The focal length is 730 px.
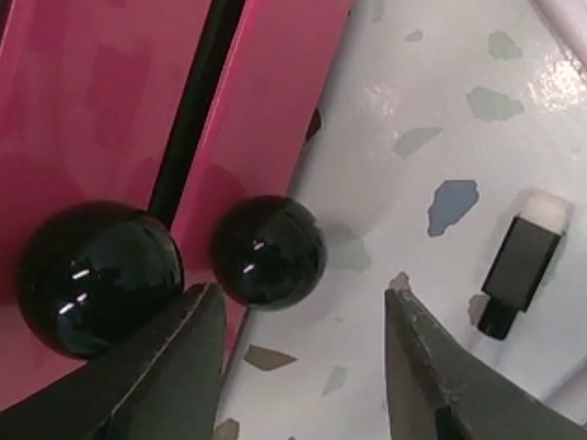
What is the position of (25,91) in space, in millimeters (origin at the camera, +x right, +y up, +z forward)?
(-44, 21, 120)

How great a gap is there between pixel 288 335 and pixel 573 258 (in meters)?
0.090

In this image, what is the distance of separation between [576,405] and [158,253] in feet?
0.392

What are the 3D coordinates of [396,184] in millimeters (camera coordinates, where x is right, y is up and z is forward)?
(30, 10, 211)

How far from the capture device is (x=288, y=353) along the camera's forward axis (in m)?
0.231

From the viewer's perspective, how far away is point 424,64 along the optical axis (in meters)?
0.204

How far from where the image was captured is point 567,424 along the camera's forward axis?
80mm

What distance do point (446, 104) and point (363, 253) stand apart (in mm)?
50

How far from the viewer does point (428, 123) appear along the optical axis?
205mm

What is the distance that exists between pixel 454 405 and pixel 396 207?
0.128 m

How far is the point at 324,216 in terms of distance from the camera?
0.729ft

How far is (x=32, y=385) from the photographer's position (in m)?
0.151

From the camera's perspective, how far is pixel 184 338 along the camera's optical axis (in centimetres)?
11.5

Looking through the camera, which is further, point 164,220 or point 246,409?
point 246,409

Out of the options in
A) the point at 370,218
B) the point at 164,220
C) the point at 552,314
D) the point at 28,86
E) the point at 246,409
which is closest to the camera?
the point at 28,86

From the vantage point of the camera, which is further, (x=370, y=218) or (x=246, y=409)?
(x=246, y=409)

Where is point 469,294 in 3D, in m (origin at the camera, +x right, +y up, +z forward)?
(0.050, -0.021, 0.203)

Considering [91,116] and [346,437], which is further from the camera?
[346,437]

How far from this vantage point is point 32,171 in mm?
128

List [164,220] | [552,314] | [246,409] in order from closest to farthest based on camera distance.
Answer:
1. [164,220]
2. [552,314]
3. [246,409]

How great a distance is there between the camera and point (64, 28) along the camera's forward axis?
122mm

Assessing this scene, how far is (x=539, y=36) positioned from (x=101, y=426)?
15.6 centimetres
